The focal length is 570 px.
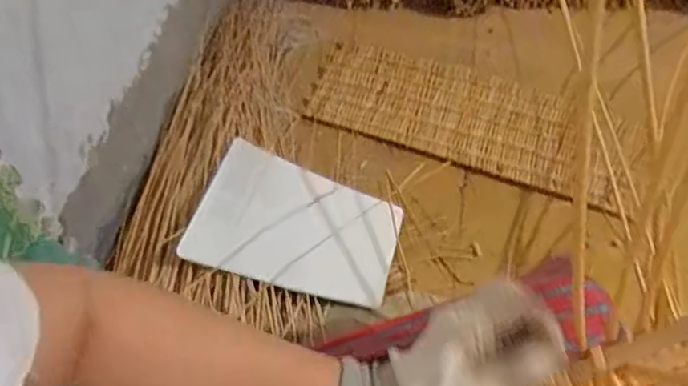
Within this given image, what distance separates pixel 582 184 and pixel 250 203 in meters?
0.621

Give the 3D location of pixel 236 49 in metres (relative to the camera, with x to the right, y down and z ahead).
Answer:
(-0.227, -0.305, 1.201)

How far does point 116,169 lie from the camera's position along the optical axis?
3.151 feet

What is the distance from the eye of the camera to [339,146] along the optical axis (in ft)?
3.767

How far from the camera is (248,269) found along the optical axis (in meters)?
0.902

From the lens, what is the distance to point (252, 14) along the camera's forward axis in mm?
1333

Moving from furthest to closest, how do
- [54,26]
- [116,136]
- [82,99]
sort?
[54,26] → [116,136] → [82,99]

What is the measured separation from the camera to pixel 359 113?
3.892ft

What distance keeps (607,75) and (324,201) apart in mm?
731

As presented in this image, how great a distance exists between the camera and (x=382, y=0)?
4.432 ft

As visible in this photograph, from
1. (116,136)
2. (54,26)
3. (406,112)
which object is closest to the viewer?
(116,136)

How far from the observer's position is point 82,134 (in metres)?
0.831

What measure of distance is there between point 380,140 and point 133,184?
1.580 feet

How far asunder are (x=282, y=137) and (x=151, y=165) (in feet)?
0.845

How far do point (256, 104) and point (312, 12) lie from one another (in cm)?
37.7

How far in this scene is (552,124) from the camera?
3.717 feet

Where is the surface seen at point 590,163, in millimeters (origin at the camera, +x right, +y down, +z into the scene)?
(475, -56, 1092)

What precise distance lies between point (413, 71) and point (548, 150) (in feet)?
1.076

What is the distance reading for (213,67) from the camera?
1192 millimetres

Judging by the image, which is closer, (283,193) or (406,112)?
(283,193)

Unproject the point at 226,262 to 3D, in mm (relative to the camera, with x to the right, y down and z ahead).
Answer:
(-184, 109, 889)

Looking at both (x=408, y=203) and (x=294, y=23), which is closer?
(x=408, y=203)

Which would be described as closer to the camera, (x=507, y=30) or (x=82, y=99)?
(x=82, y=99)
